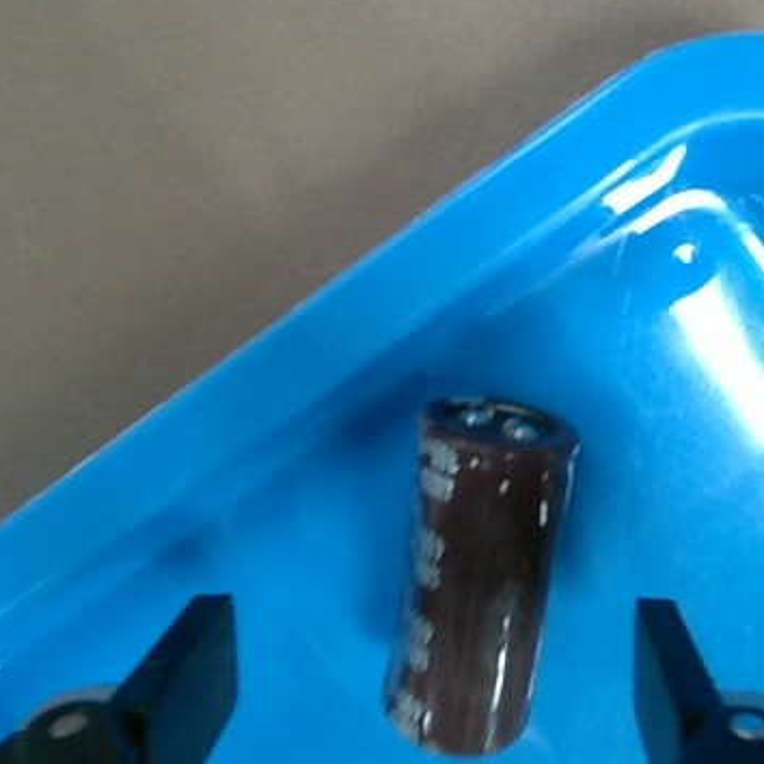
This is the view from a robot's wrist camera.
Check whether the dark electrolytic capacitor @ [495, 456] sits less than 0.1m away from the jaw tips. Yep.
